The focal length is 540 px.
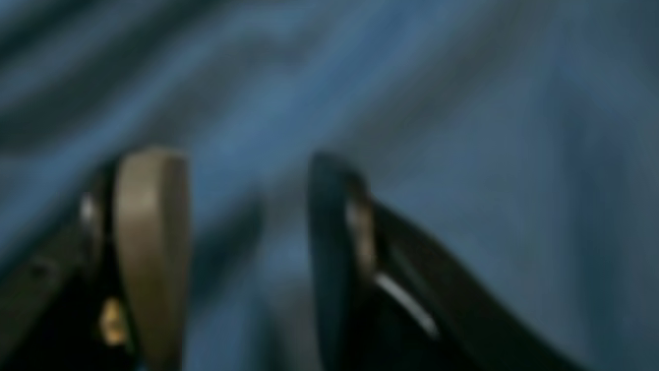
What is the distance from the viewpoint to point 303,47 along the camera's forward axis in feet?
0.665

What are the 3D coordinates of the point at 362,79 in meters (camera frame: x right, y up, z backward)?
(0.011, 0.038, -0.203)

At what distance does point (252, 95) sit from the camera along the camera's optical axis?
196mm

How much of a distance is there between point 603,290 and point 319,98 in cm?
11.9

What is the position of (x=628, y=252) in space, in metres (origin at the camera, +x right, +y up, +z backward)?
(0.102, -0.024, -0.204)

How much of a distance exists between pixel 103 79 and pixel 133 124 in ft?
0.066

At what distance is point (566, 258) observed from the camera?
0.656 feet

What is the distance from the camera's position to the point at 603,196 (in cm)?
20.7

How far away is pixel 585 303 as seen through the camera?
19.7cm

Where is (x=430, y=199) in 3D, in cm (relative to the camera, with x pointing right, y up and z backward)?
(3.4, -0.5, -19.7)

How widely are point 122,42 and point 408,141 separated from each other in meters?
0.109

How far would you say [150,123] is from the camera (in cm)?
19.0

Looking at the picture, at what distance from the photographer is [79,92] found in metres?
0.188

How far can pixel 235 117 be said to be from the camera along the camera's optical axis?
0.193 metres

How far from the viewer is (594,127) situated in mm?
212

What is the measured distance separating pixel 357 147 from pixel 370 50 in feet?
0.121
